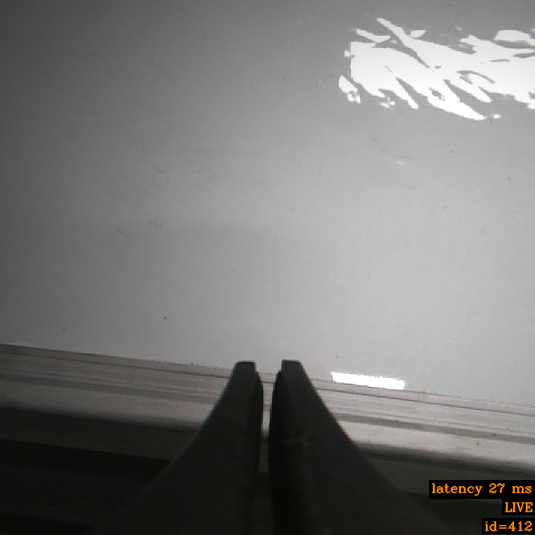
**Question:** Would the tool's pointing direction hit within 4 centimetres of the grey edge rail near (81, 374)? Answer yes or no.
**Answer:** No.

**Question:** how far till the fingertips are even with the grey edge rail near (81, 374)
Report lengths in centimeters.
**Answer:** 5.9

